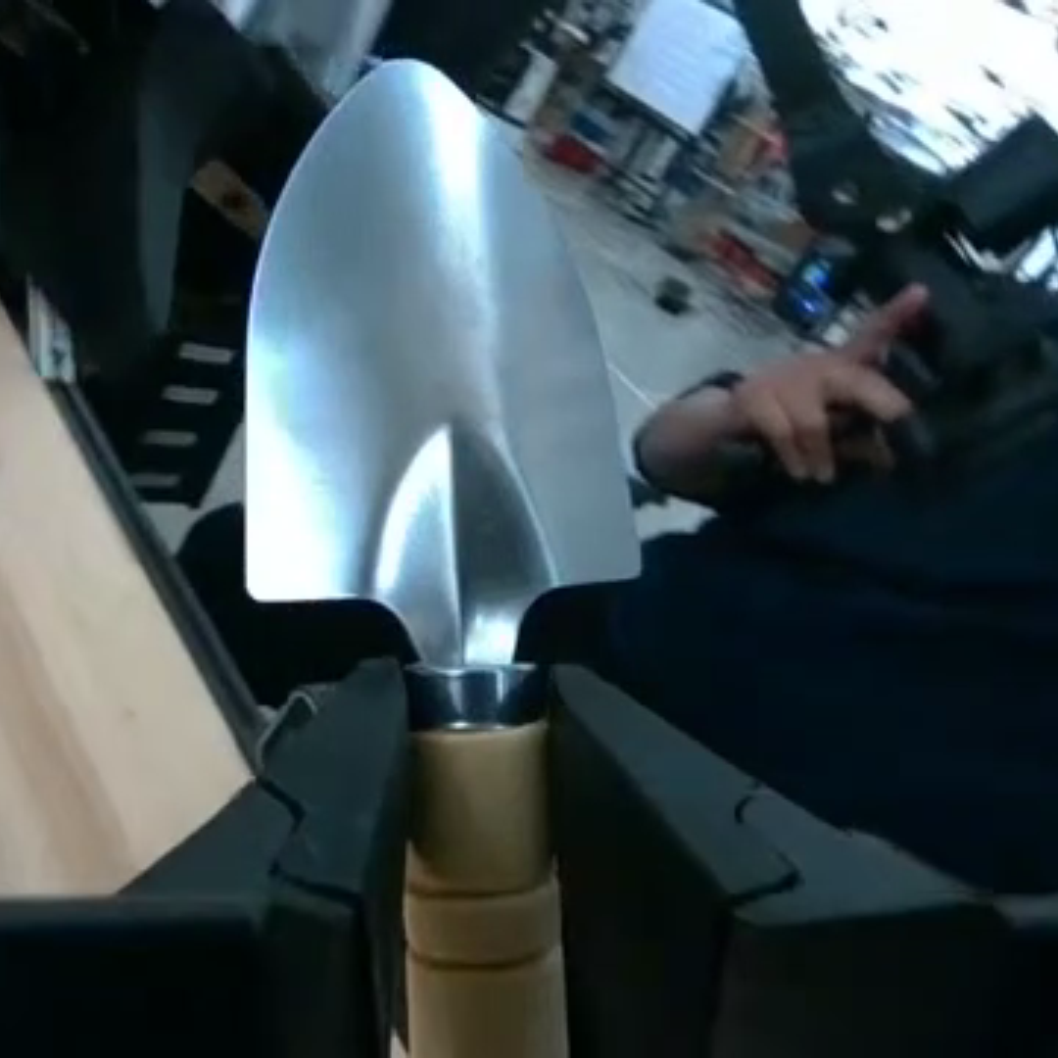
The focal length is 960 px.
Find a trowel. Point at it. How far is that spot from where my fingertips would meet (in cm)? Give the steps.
Where the fingertips would meet: pixel (478, 705), depth ≈ 11.0 cm
Trowel: pixel (436, 489), depth ≈ 11.1 cm
Ahead = object depth - fingertip depth = 11.1 - 11.0 = 0.1 cm
Right of the fingertips ≈ -0.5 cm
Down from the fingertips ≈ -2.5 cm
Distance = √(ahead² + right² + down²) = √(0.1² + (-0.5)² + (-2.5)²) = 2.6 cm
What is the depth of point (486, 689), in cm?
10.0
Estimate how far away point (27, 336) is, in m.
0.62
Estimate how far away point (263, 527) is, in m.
0.12
